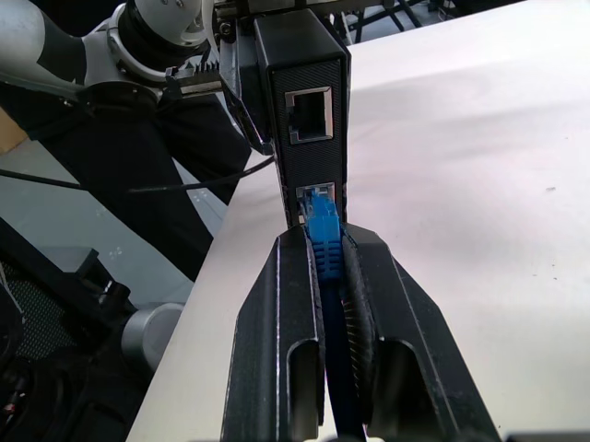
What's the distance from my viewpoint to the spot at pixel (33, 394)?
13.0 inches
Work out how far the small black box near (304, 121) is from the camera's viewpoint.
3.9 inches
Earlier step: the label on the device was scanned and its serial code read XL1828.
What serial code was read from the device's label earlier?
XL1828
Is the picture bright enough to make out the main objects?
Yes, it is well lit
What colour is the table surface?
The table surface is white.
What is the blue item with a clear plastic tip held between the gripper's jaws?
An Ethernet cable connector
